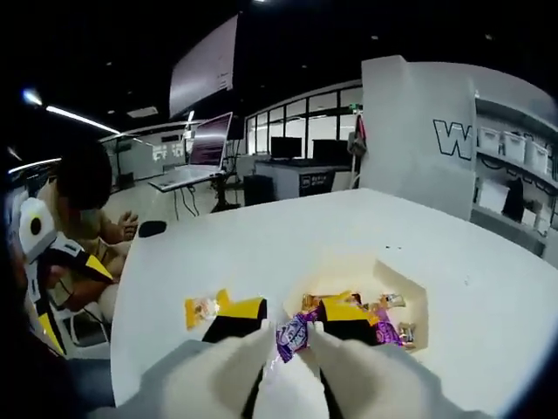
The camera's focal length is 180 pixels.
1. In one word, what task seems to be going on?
Sorting
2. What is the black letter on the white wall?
The black letter on the white wall is a W.
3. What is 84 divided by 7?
84 divided by 7 is 12.
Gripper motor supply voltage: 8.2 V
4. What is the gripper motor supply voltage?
The gripper motor supply voltage is 8.2 V.
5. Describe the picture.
A gripper with black and yellow fingertips holds a purple-wrapped item by an open box of small wrapped items on a white table, with a person seated to the left and an office-like room behind.
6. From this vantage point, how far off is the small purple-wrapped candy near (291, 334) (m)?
Approximately 0.115 metres.
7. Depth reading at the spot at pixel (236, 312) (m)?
Maybe 0.085 metres.
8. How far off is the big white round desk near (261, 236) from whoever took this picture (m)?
The camera is 0.467 metres from the big white round desk near (261, 236).
